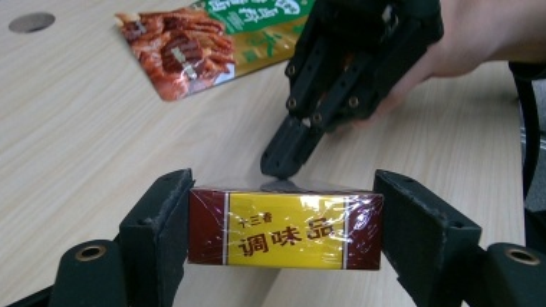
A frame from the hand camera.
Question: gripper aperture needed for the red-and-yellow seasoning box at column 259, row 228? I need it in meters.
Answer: My estimate is 0.021 m.

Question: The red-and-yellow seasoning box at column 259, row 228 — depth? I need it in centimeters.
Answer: Roughly 8.7 cm.

